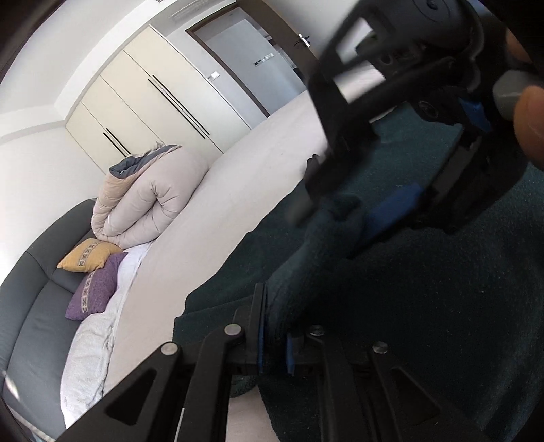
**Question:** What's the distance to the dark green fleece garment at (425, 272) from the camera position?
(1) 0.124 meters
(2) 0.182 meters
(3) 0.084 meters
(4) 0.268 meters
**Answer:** (1) 0.124 meters

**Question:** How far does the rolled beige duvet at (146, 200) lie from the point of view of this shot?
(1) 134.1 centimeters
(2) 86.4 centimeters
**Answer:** (2) 86.4 centimeters

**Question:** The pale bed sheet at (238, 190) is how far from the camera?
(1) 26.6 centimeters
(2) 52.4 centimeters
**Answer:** (2) 52.4 centimeters

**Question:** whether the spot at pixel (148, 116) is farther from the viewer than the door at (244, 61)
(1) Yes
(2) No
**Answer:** (2) No

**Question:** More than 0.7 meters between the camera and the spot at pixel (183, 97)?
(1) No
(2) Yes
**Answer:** (2) Yes

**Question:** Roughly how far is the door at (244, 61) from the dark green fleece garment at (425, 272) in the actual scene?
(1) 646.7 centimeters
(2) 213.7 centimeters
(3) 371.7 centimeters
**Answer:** (3) 371.7 centimeters

